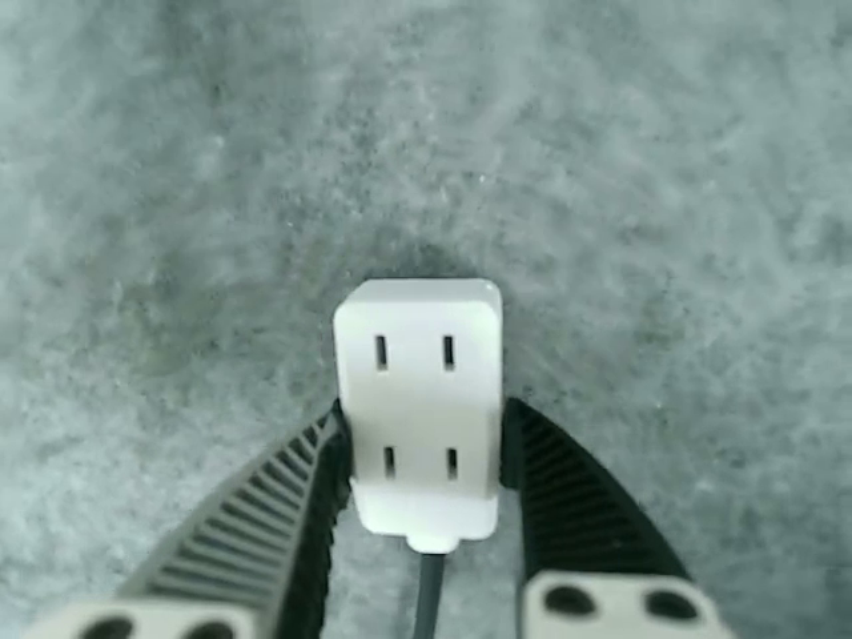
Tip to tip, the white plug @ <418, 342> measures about 5.4 centimeters.
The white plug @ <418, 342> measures 2.8 centimeters across.
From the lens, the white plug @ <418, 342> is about 10.3 centimeters away.
